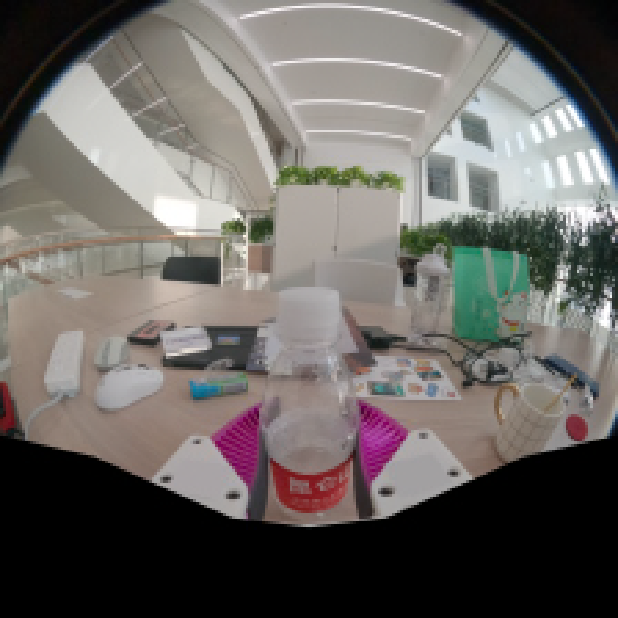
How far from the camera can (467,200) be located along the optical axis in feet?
16.509

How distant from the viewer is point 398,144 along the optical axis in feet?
18.965

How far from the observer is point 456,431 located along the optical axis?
9.10 inches

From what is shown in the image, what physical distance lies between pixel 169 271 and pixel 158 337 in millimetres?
1187

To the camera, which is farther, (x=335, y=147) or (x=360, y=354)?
(x=335, y=147)

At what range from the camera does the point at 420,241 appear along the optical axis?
2.717 metres

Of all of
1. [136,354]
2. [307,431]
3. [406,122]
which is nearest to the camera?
[307,431]

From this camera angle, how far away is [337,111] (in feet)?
16.509

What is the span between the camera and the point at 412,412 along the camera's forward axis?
0.925ft

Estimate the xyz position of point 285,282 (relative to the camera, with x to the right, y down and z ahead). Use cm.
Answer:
(-31.0, -30.9, 297.7)

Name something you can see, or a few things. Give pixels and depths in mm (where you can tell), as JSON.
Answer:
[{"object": "clear plastic water bottle", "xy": [310, 415]}, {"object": "wooden table", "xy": [166, 415], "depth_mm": 235}, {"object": "blue pen", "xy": [216, 387], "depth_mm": 293}, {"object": "green box", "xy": [489, 288], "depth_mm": 489}, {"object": "white mug", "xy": [544, 404]}, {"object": "white mouse", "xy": [128, 387], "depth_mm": 234}]

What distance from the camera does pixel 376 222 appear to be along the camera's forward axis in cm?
266.3

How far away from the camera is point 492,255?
472 mm

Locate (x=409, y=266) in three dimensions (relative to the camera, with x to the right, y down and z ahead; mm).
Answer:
(1267, -530, 2874)

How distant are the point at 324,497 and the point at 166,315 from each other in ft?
2.137

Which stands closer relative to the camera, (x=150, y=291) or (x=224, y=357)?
(x=224, y=357)

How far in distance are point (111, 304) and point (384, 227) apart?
2741 millimetres

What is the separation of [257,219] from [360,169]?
4.951 feet
